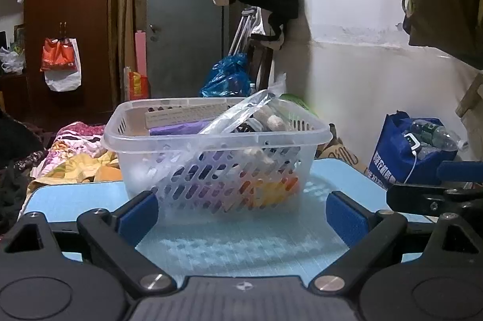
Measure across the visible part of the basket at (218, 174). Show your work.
Actual size ≈ 24.4 cm
Opposite edges: (117, 156), (314, 156)
Size in the image = 314 - 117 = 197 px
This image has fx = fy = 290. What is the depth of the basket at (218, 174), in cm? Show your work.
Depth = focal length * actual size / size in the image = 290 * 24.4 / 197 = 35.9 cm
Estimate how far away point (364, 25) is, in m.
1.031
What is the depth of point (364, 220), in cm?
10.8
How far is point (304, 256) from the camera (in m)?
0.319
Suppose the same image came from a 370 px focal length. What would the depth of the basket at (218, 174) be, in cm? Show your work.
Depth = focal length * actual size / size in the image = 370 * 24.4 / 197 = 45.8 cm
